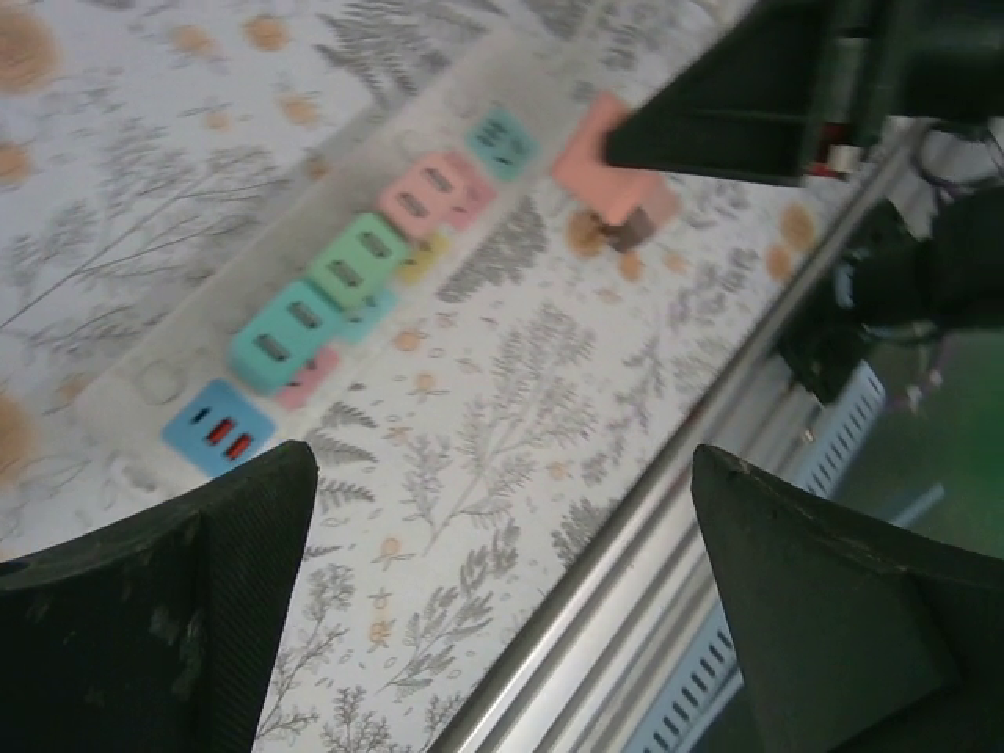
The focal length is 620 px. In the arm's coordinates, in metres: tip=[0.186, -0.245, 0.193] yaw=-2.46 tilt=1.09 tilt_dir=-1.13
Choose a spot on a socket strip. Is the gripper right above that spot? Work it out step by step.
Socket strip: at (513, 71)
Going straight down, the gripper lands at: (350, 469)
Error right in the picture ≈ 0.074 m
Error up in the picture ≈ 0.225 m
Picture right, in the arm's axes = (cos(yaw), sin(yaw)) = (cos(-2.46), sin(-2.46)) = (-0.777, -0.630)
Picture up, in the arm's axes = (-sin(yaw), cos(yaw)) = (0.630, -0.777)
Move = error right · picture right + error up · picture up = 0.074 · (-0.777, -0.630) + 0.225 · (0.630, -0.777) = (0.084, -0.221) m
New position = tip + move = (0.186, -0.245) + (0.084, -0.221) = (0.270, -0.466) m
Length of the move = √(0.084² + (-0.221)²) = 0.236 m
Lined up (within 0.02 m)? 0.236 ≥ 0.02, so no
